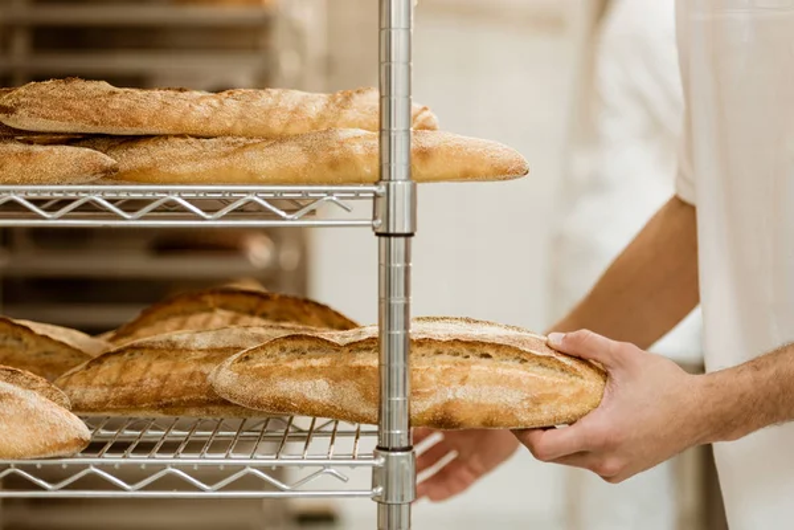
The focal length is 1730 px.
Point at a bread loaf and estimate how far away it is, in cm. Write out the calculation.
Position in the image: (307, 157)
Endpoints: (77, 145), (526, 160)
Apparent size = √((526 - 77)² + (160 - 145)²) = 449 px
True size ≈ 38.0 cm
Distance from the camera = focal length · true size / apparent size = 1730 · 38.0 / 449 = 146.4 cm
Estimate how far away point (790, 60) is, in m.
1.630
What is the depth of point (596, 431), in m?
1.441
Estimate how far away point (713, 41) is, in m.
1.692
